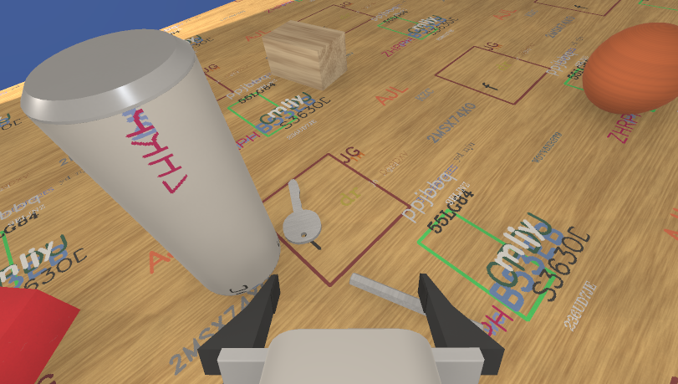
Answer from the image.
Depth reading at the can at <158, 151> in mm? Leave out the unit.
99

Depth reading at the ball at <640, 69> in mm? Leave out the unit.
216

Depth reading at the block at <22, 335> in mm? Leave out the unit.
157

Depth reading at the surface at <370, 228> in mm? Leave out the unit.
207

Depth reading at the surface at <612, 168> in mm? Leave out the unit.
223

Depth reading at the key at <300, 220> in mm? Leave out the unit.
213

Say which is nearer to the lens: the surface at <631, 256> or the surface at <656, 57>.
surface at <631, 256>

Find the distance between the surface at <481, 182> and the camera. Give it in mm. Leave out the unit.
224

